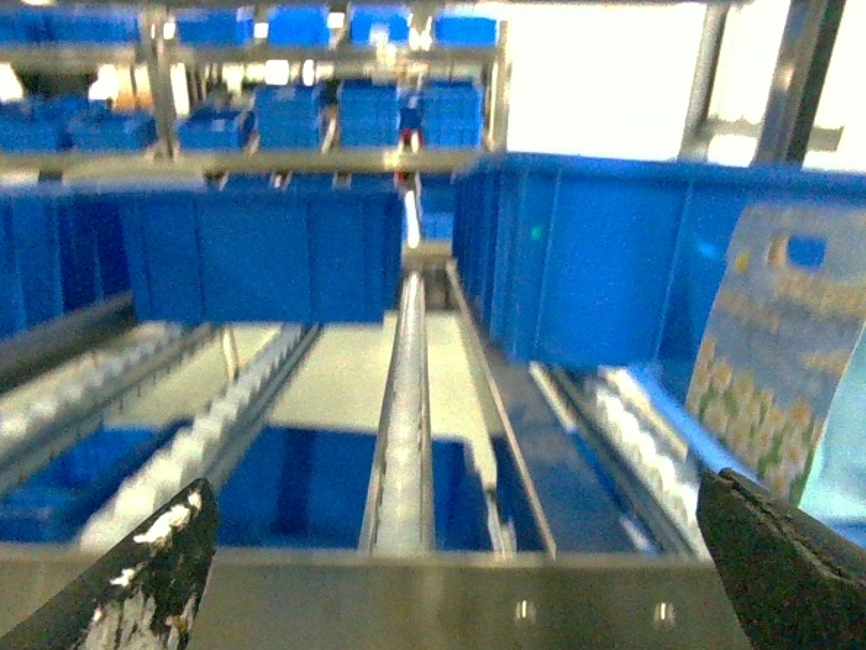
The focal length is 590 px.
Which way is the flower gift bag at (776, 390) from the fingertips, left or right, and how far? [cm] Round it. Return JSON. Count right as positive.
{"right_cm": 19}

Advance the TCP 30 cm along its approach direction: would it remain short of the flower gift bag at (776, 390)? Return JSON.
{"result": false}

